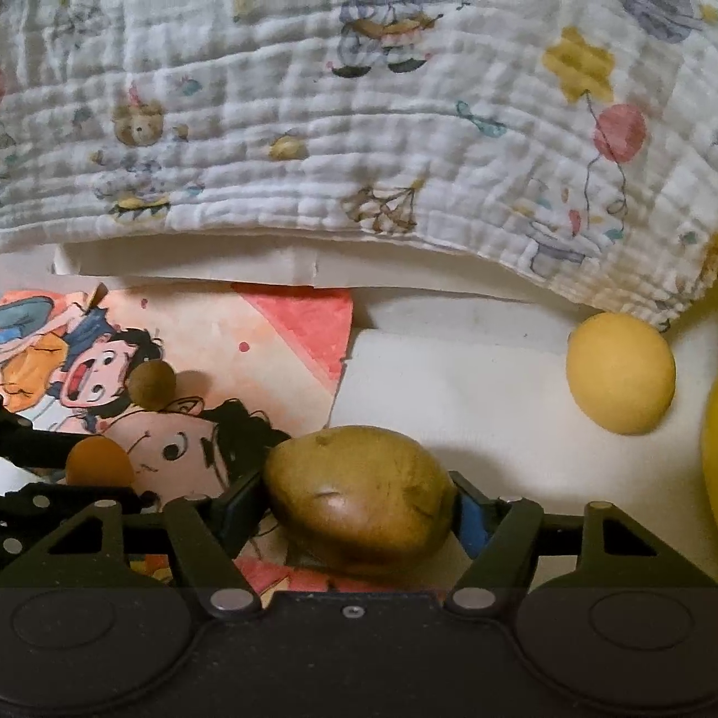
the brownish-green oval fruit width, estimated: 0.054 meters
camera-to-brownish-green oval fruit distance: 0.107 meters
